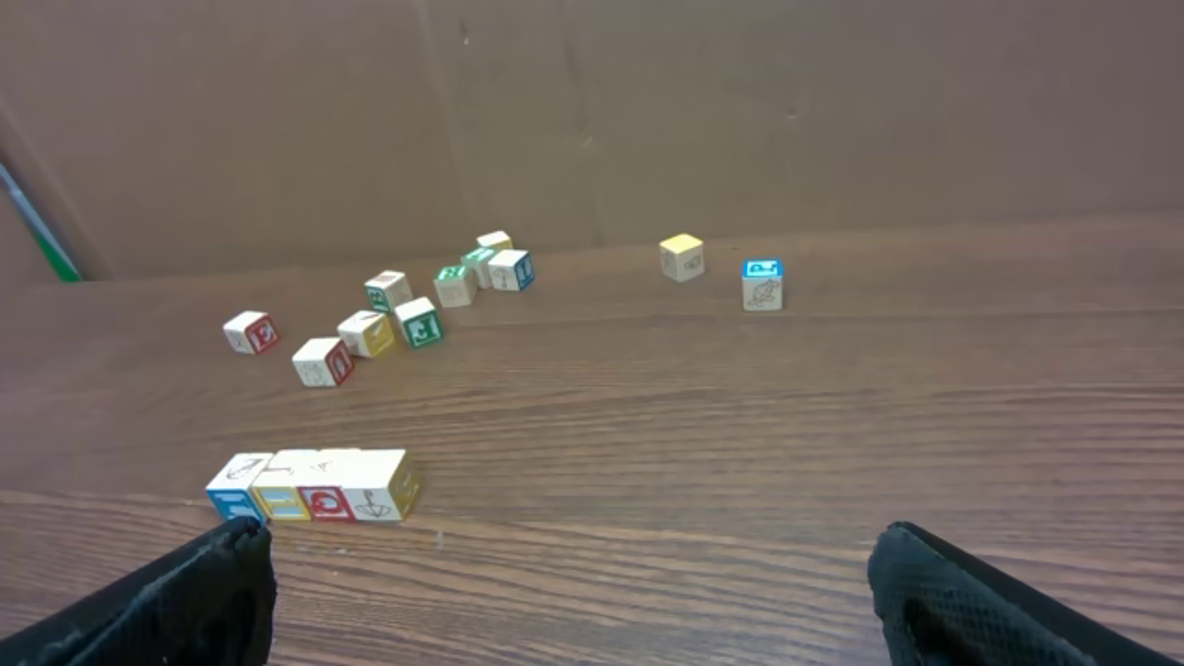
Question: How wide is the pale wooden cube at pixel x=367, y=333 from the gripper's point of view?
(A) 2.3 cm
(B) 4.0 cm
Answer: B

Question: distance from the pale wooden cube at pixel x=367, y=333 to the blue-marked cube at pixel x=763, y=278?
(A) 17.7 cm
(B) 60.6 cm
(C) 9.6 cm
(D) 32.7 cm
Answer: D

